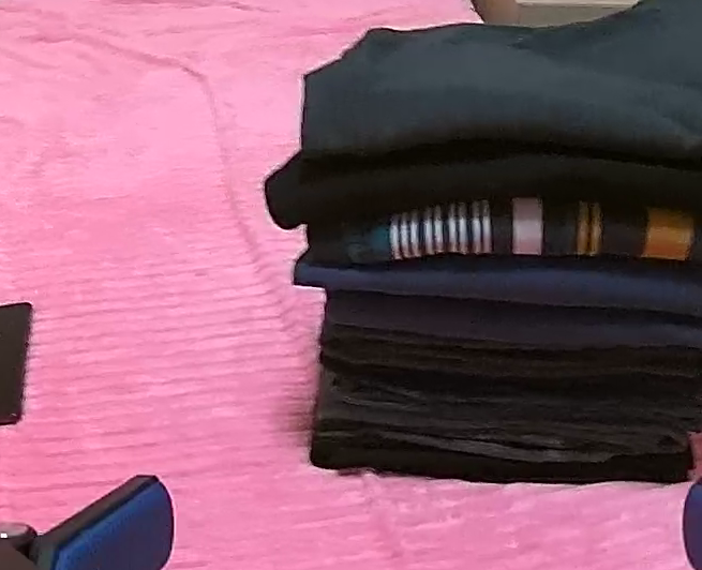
Q: How far off is the spot at pixel (69, 297) from whoever took this picture, in millimetres? Just the number.
A: 883
Q: how far away is the spot at pixel (34, 49) from the camera in this shot
Answer in millimetres. Just the number.
A: 1424
Q: What distance is the spot at pixel (580, 528) from the camera at, in millimetres? Just the number.
A: 640
Q: Estimate the camera's range to the spot at pixel (464, 1). Answer in millimetres. Just the number.
A: 1581
Q: Give an estimate of the distance between the spot at pixel (401, 225) and the spot at pixel (580, 528). Answer in millimetres. Just the number.
A: 312
Q: Where along the depth axis is the spot at pixel (211, 113), counting from the camera, in millimetres? Just the number.
A: 1204
Q: how far away is the spot at pixel (34, 49) from the spot at pixel (69, 297)
Answer in millimetres. Just the number.
A: 775
Q: The spot at pixel (401, 225) and the spot at pixel (31, 342): which is further from the camera?
A: spot at pixel (31, 342)
